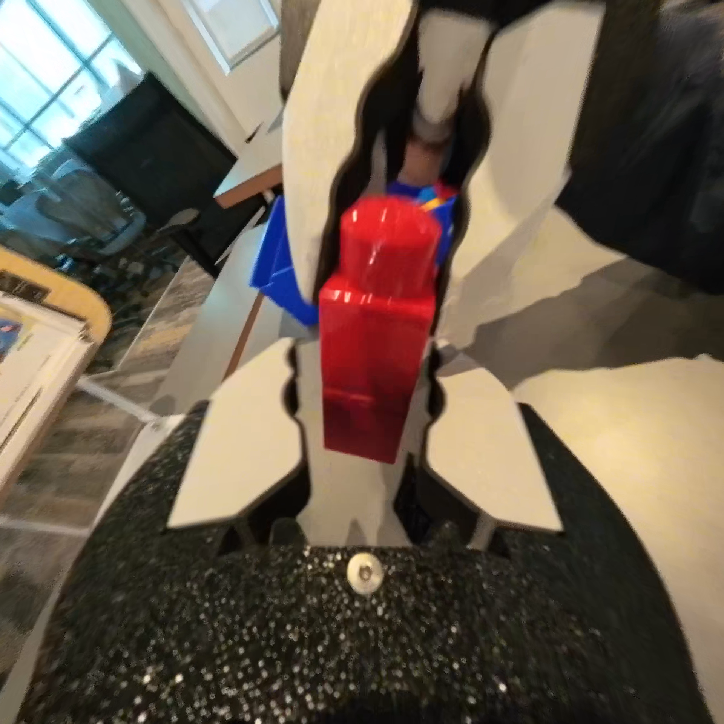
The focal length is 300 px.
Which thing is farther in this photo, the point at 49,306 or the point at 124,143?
the point at 124,143

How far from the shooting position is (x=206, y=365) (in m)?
0.51

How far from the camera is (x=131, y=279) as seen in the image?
306.4 cm

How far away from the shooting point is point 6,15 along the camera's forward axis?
9.959 feet

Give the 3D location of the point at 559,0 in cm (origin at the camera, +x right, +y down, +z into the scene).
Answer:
(5.0, -9.2, 7.8)

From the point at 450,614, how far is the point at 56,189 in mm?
4083

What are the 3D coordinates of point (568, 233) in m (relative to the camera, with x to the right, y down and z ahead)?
(0.225, -0.141, 0.331)

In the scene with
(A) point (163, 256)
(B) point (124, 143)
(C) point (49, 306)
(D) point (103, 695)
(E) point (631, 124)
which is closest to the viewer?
(D) point (103, 695)

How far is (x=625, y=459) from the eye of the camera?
8.25 inches

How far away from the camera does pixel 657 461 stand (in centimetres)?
20.2

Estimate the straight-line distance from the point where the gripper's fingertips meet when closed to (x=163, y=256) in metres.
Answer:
3.62

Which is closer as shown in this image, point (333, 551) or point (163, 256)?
point (333, 551)

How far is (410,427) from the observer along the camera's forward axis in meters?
0.29

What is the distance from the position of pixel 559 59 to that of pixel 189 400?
0.53m

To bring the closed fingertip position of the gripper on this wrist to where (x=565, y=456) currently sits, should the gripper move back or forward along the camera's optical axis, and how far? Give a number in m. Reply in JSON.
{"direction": "back", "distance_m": 0.069}

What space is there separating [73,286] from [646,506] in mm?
569

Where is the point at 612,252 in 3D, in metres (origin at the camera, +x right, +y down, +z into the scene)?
(0.244, -0.106, 0.296)

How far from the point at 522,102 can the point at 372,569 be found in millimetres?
114

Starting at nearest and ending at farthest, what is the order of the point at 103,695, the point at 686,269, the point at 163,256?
the point at 103,695 → the point at 686,269 → the point at 163,256

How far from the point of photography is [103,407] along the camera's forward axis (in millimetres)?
2047

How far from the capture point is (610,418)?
8.89 inches

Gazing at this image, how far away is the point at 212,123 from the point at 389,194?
413.6 centimetres

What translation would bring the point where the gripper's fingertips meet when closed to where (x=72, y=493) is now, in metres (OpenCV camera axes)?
(-1.582, 0.730, 1.518)

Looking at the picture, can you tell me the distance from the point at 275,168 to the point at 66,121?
5381 millimetres

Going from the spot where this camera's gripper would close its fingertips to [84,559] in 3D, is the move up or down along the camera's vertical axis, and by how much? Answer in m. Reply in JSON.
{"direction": "down", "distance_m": 0.044}

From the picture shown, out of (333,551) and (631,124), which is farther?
(631,124)

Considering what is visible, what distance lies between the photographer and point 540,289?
31.0 cm
